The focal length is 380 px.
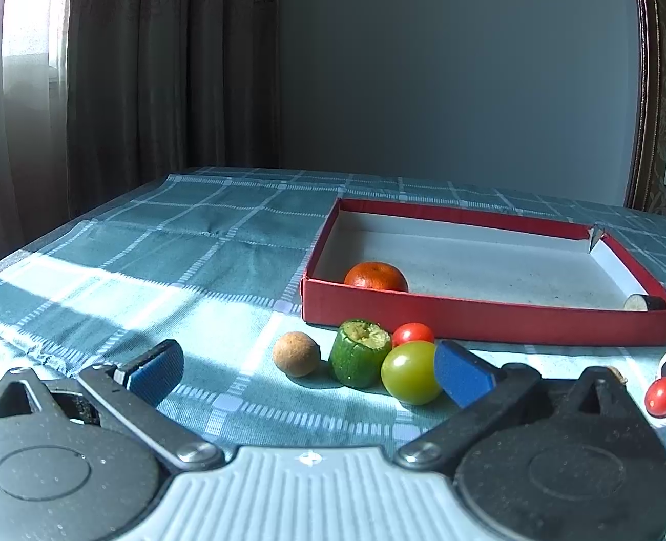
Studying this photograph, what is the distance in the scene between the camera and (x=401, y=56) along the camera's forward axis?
3.628 feet

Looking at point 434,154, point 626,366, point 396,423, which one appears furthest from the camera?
point 434,154

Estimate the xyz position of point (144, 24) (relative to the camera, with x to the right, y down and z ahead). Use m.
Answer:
(-0.437, -0.575, 0.681)

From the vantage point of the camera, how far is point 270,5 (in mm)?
1127

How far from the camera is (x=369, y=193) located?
0.554 m

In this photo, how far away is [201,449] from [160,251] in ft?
1.060

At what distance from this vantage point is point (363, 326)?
0.709 ft

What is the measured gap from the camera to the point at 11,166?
1.797 feet

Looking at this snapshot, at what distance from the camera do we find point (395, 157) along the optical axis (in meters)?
1.257

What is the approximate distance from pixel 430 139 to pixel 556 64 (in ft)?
1.680

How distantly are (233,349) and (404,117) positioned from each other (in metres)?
1.149

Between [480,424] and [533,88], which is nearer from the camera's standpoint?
[480,424]

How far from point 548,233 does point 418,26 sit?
0.992 meters

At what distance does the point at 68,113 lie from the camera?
58.8 centimetres

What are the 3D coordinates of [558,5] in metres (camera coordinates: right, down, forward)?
(0.732, -0.814, 0.830)

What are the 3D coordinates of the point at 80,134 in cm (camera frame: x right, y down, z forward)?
(-57.1, -30.4, 68.9)

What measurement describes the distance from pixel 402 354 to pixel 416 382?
0.054 ft

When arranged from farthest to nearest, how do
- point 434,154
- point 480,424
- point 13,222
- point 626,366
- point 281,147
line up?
point 281,147, point 434,154, point 13,222, point 626,366, point 480,424

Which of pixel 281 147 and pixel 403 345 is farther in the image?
pixel 281 147

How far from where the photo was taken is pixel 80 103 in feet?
2.163

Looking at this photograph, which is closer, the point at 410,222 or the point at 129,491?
the point at 129,491

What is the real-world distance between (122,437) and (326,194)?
1.679ft

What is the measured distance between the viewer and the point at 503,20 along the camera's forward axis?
3.054ft
